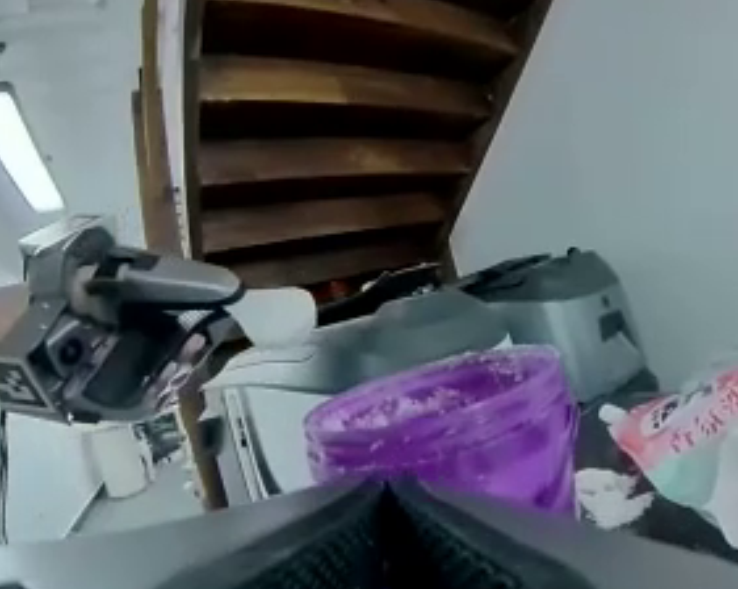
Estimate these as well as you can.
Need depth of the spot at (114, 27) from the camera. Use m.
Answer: About 1.229 metres.
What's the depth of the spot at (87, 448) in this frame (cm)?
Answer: About 390.4 centimetres.
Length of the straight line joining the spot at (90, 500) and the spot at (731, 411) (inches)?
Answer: About 203.0 inches.
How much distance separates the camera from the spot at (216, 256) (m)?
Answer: About 1.502 metres.
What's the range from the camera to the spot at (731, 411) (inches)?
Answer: About 9.6 inches.
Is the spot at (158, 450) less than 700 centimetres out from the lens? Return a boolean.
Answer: True
